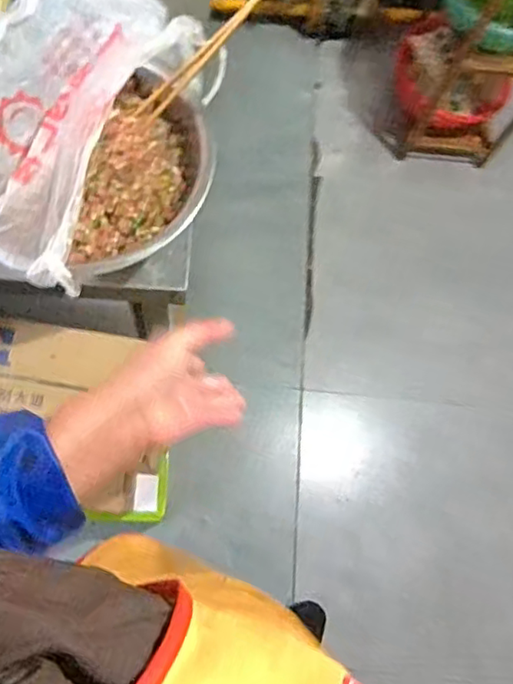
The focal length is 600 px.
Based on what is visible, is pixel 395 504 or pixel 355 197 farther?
pixel 355 197

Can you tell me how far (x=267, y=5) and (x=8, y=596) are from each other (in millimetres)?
1829

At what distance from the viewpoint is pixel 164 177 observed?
0.66 metres

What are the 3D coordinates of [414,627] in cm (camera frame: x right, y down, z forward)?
(34.2, 64.3, 140.4)

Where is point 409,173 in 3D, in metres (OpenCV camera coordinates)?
(0.400, -0.454, 1.699)

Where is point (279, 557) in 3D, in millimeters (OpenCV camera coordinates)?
(41, 467, 1310)

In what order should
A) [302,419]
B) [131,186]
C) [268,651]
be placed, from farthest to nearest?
[302,419]
[131,186]
[268,651]

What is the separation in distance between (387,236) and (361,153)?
0.797ft

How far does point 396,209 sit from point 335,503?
2.714ft

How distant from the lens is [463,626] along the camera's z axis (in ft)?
4.68

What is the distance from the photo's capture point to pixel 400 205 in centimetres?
172.9

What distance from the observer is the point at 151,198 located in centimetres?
65.5

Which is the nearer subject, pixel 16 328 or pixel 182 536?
pixel 16 328

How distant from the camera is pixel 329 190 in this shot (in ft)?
5.58

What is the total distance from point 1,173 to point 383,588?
1.25 m

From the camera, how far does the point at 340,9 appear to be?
170.6 cm

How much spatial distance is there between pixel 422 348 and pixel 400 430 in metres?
0.34

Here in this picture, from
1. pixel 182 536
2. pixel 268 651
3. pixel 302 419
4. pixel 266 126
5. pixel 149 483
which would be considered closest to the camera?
pixel 268 651

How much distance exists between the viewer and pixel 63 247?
56.1cm

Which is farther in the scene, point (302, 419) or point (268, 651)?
point (302, 419)

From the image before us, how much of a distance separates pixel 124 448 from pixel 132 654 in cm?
24.0

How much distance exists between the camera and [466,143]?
5.503 feet

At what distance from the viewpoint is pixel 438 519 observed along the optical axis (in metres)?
1.50
